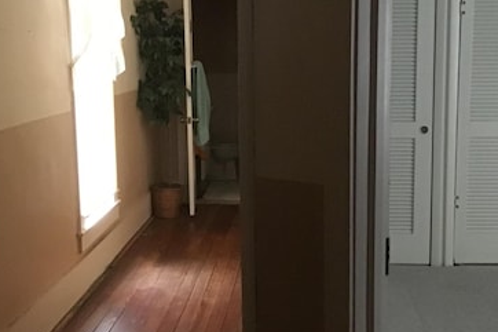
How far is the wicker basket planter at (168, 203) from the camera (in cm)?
594.1
